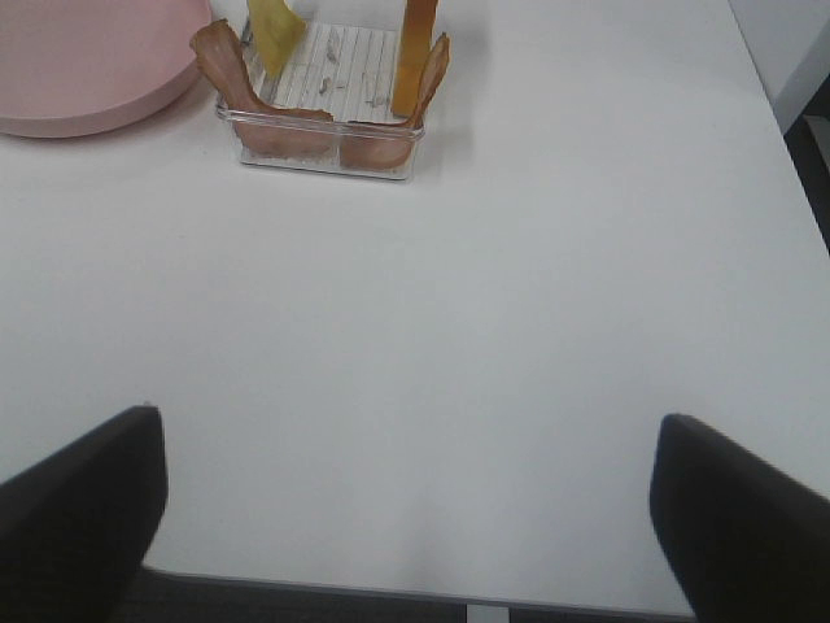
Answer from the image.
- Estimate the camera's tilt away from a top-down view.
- approx. 33 degrees
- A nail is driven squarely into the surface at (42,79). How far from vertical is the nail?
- approx. 6 degrees
